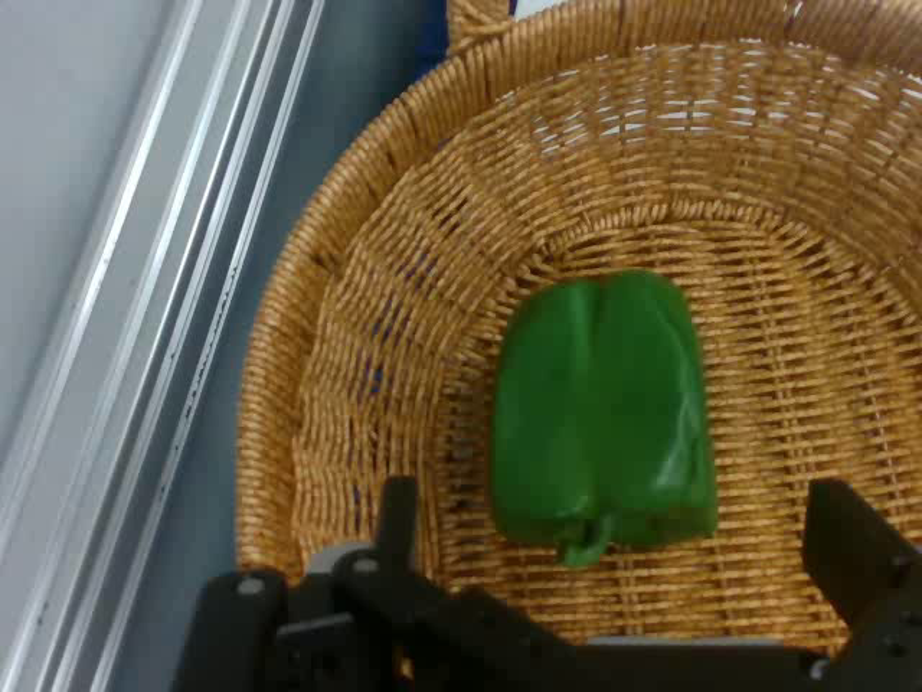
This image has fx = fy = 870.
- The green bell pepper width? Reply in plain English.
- About 6.1 cm.
